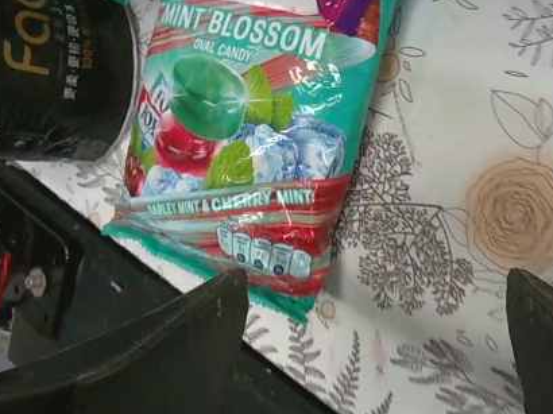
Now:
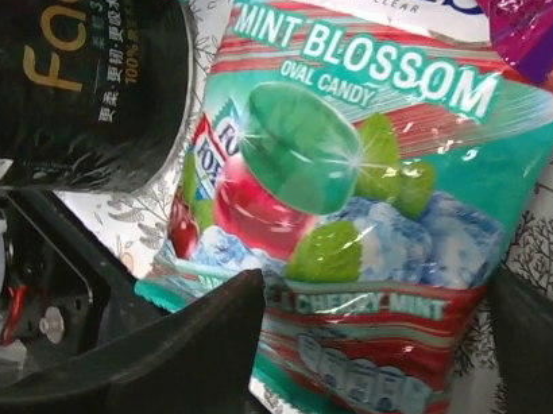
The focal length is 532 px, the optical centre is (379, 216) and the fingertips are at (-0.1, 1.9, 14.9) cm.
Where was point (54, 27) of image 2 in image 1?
[25, 26]
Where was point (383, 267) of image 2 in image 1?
[269, 171]
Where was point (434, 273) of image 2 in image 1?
[303, 170]
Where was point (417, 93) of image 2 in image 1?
[278, 48]
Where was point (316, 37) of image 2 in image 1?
[215, 19]
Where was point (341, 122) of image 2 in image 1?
[233, 74]
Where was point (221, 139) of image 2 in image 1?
[156, 102]
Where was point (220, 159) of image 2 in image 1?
[156, 116]
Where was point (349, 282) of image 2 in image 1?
[247, 185]
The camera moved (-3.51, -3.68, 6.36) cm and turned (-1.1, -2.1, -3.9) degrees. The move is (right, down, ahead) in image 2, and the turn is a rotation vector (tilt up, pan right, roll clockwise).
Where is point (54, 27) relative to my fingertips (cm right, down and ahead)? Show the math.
In image 1: (25, 26)
Lens distortion: small
Corrected for the turn = (25, 26) rotated by (1.1, 2.1, 3.9) degrees = (64, -4)
Parallax in y = -4 - 27 = -31 px
Pixels from centre = -4 - 216 = -220 px
Depth = (focal length · move down - pixels from centre · move ahead) / parallax = (532 · (-3.68) - (-220) · 6.36) / (-31) = (-1957.76 - (-1399.2)) / (-31) = -558.56 / (-31) = 18.0 cm
Right of the camera ≈ -11.1 cm
Down from the camera ≈ -6.5 cm
Offset = (right, down, depth) - fingertips = (-11.1, -6.5, 18.0) - (-0.1, 1.9, 14.9) = (-11.0, -8.4, 3.1) cm
Would closing now pinch that exact spot? no
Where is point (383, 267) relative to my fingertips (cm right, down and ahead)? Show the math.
In image 1: (269, 171)
Lens distortion: small
Corrected for the turn = (269, 171) rotated by (1.1, 2.1, 3.9) degrees = (293, 154)
Parallax in y = 154 - 267 = -113 px
Pixels from centre = 154 - 216 = -62 px
Depth = (focal length · move down - pixels from centre · move ahead) / parallax = (532 · (-3.68) - (-62) · 6.36) / (-113) = (-1957.76 - (-394.32)) / (-113) = -1563.44 / (-113) = 13.8 cm
Right of the camera = (x - centre x) · depth / focal length = (383 - 379) · 13.8 / 532 = 0.1 cm
Down from the camera = (y - centre y) · depth / focal length = (267 - 216) · 13.8 / 532 = 1.3 cm
Offset = (right, down, depth) - fingertips = (0.1, 1.3, 13.8) - (-0.1, 1.9, 14.9) = (0.2, -0.6, -1.1) cm
Would closing now pinch that exact spot? maybe
